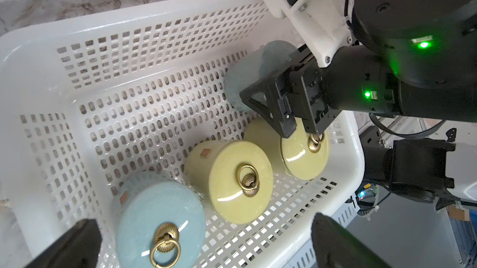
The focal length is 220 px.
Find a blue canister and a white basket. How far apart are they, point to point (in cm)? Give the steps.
Blue canister: at (160, 237), depth ≈ 18.2 cm
White basket: at (100, 92), depth ≈ 25.9 cm
Gap across the image ≈ 14.2 cm
Depth gap = 25.9 − 18.2 = 7.7 cm
Straight-line distance = √(gap across the image² + depth gap²) = √(14.2² + 7.7²) = 16.2 cm
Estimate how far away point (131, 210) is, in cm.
18.3
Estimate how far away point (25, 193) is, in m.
0.145
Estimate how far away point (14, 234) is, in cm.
21.9
